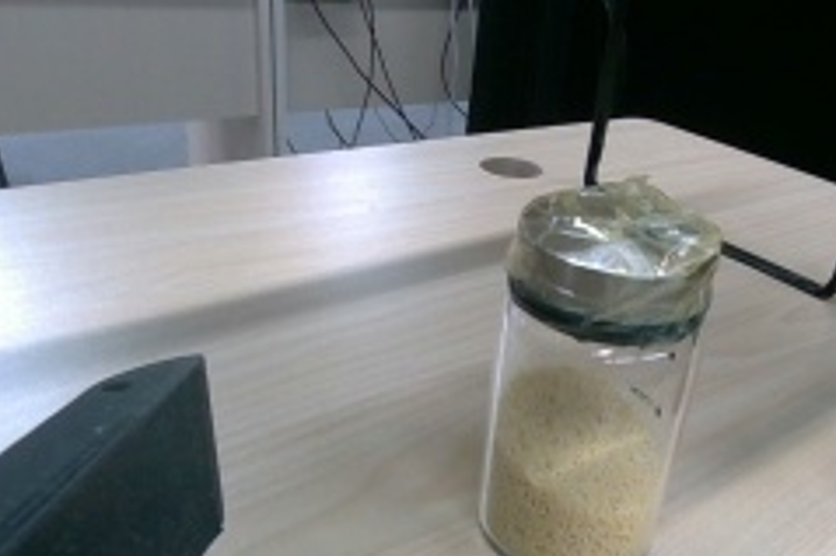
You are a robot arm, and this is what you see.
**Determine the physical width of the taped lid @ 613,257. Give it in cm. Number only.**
5.3

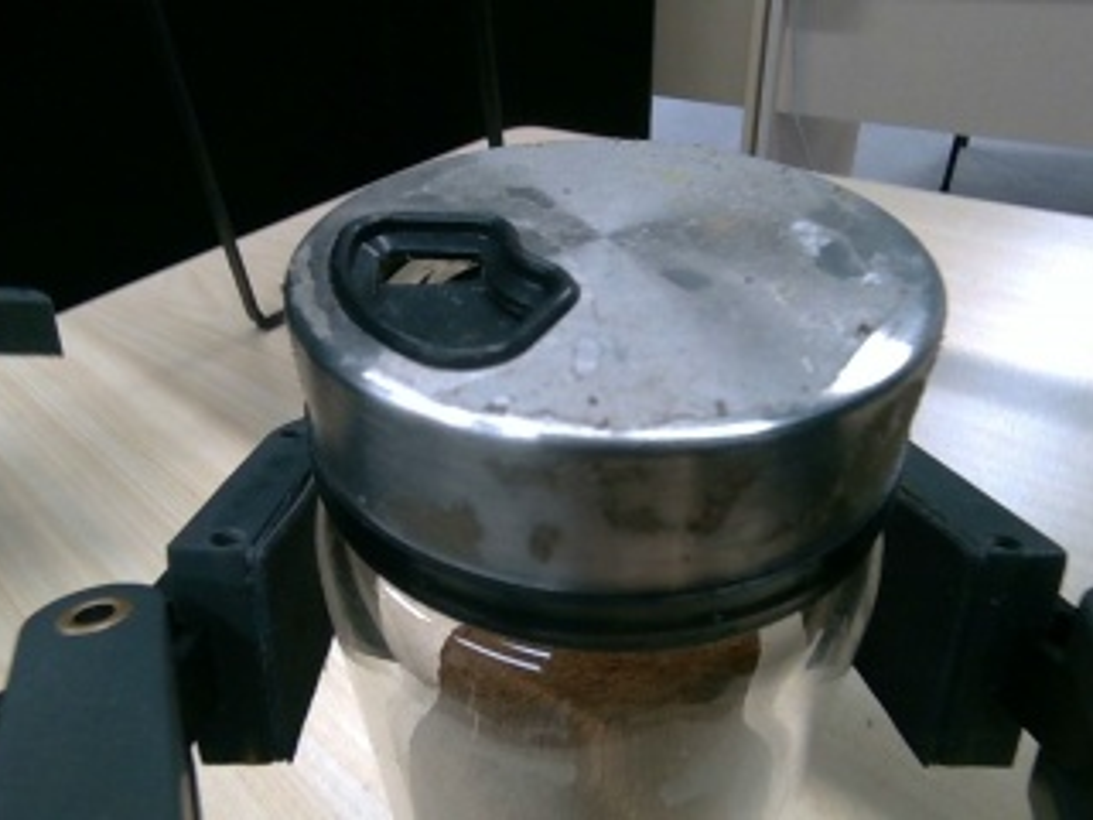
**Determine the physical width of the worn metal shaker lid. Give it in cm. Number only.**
5.0

